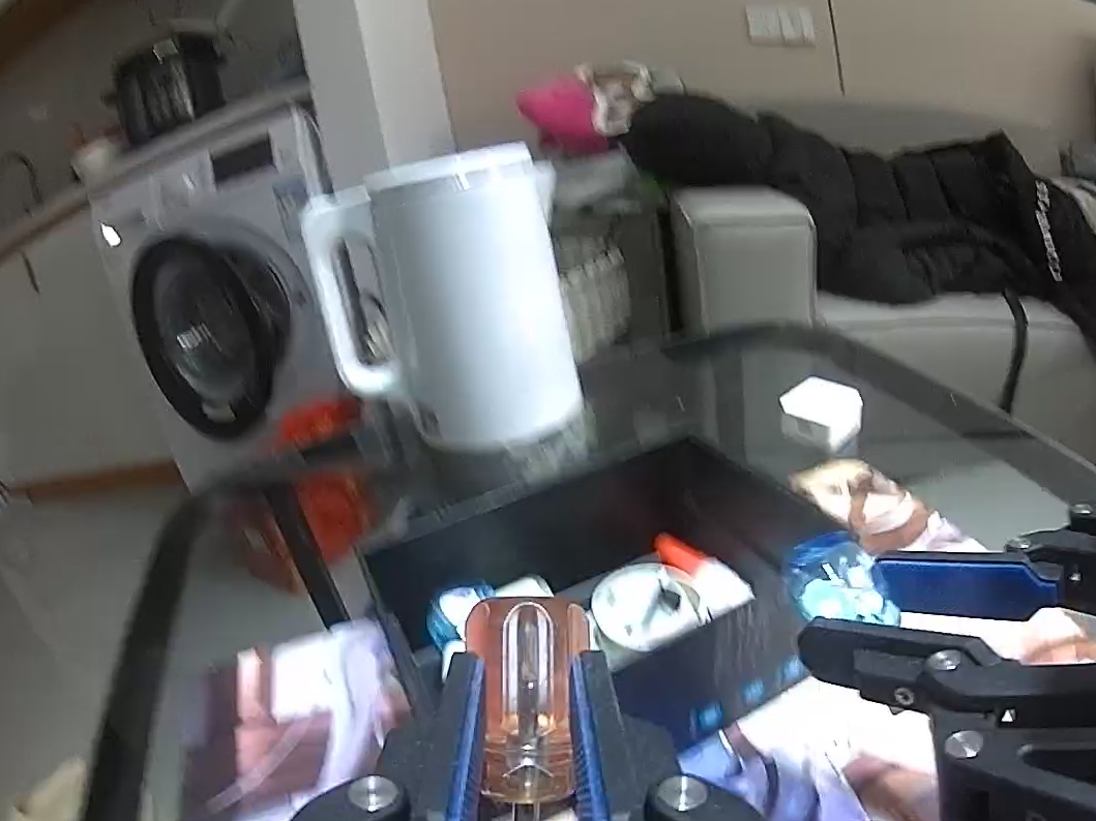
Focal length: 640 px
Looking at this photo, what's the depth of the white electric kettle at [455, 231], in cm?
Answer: 42.2 centimeters
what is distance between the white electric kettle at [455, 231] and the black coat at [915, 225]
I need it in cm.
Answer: 91.4 centimeters
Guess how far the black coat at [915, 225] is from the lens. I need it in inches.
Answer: 34.9 inches
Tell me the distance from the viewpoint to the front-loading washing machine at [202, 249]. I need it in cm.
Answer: 101.9 centimeters
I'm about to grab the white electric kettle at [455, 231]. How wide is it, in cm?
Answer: 18.9 centimeters
